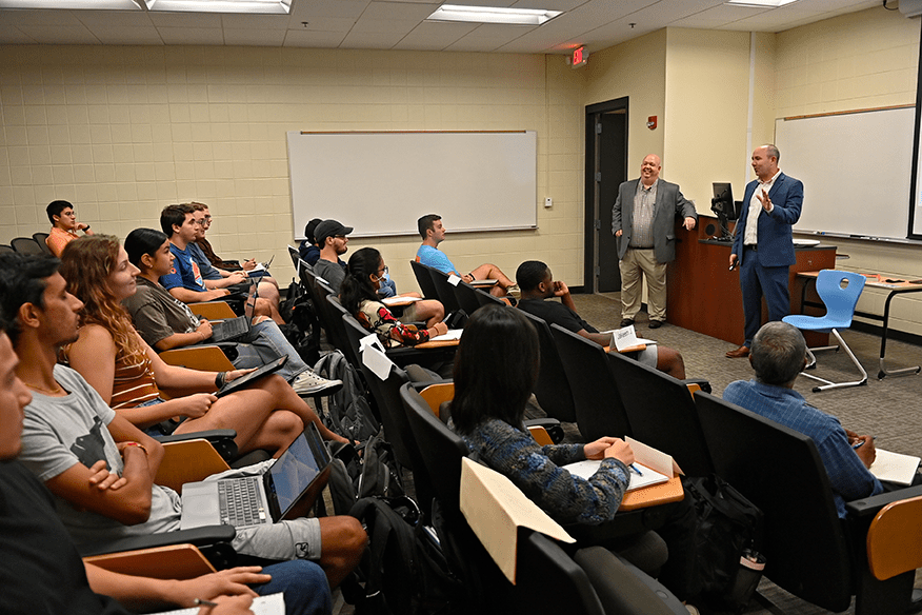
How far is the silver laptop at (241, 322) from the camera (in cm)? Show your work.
Edge pixels: (250, 288), (250, 342)
Physical size ≈ 28.2 cm
Size in pixels = 342 - 288 = 54 px
Focal length ≈ 660 px
Depth = focal length * physical size / size in pixels = 660 * 28.2 / 54 = 344.7 cm
